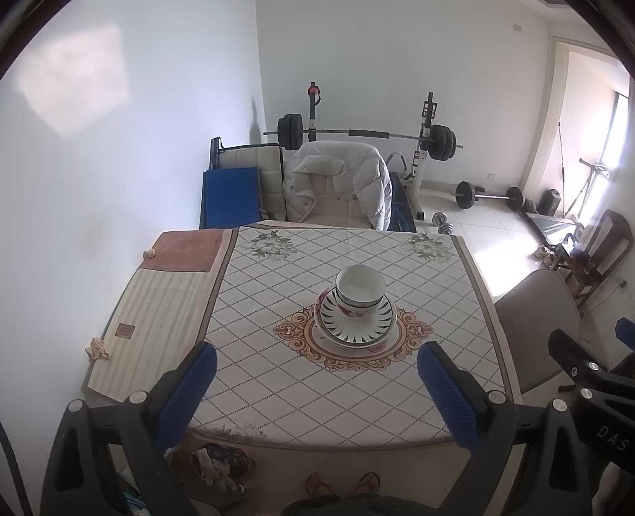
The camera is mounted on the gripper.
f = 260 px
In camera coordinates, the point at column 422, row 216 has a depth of 211 centimetres.
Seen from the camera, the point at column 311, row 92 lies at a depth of 171 centimetres.
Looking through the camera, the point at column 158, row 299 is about 68 centimetres away.
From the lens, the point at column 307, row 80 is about 187 centimetres away.
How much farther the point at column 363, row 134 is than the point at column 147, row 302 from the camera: 122 centimetres.
